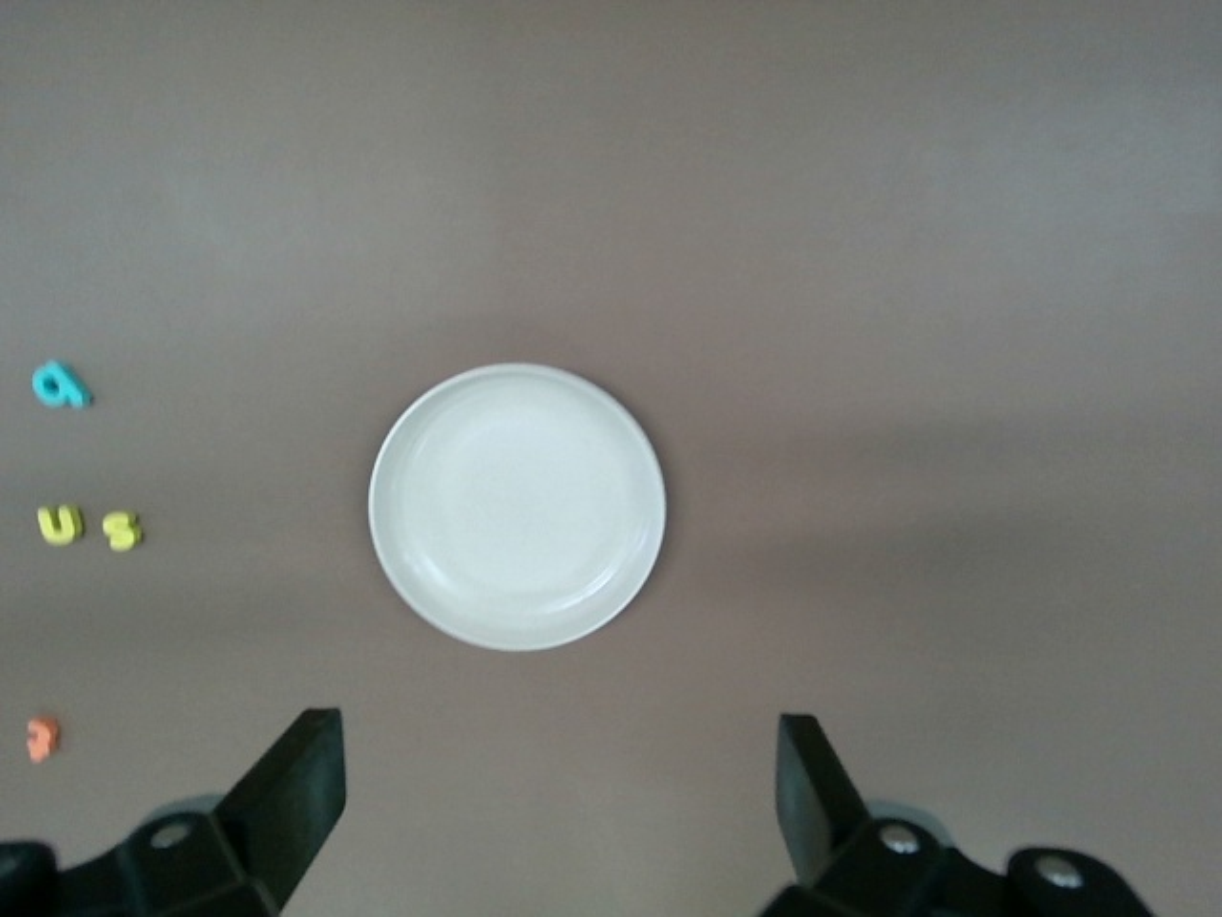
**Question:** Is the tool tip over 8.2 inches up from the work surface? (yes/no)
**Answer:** Yes.

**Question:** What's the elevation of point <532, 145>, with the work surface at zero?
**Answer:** Its height is 0.0 inches.

